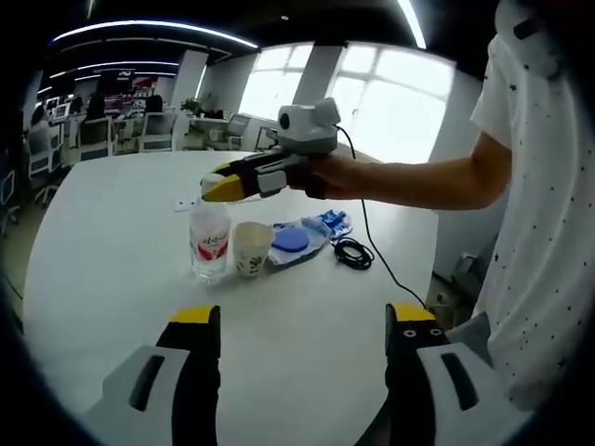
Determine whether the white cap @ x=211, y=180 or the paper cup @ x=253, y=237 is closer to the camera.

white cap

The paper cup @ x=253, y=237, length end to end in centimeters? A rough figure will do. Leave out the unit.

9

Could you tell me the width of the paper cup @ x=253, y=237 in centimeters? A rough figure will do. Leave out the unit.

6

